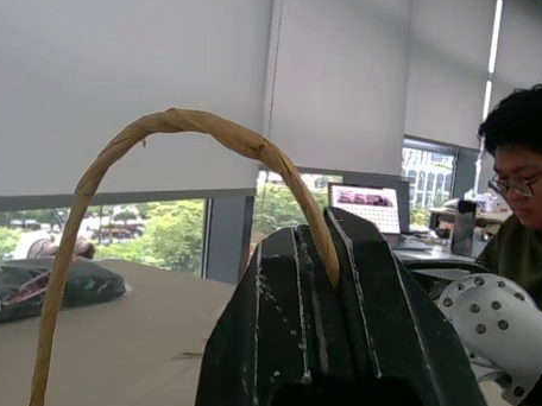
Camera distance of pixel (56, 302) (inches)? 4.4 in or so.
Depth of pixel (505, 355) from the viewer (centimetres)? It's about 24.5 cm away.
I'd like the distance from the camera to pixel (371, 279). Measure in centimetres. Estimated at 6.8 cm.
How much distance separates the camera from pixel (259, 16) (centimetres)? It's about 142.6 cm away.
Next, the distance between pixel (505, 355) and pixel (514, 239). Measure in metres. They're about 0.755 m apart.
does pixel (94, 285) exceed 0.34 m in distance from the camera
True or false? True
